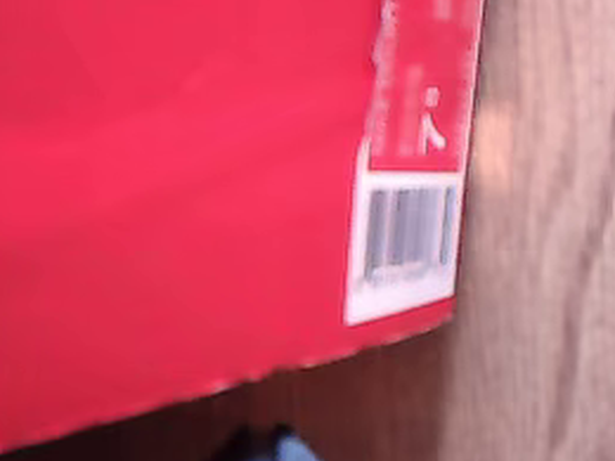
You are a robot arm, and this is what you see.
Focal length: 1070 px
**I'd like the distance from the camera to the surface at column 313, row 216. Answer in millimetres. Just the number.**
125

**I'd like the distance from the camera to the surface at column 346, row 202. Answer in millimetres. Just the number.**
133

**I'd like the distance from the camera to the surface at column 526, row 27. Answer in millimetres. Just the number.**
176

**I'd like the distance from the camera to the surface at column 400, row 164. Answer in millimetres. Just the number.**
146

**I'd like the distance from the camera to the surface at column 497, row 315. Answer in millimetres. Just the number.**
181

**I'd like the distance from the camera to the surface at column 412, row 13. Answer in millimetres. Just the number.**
144

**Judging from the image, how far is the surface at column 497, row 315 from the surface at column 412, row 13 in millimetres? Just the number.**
59

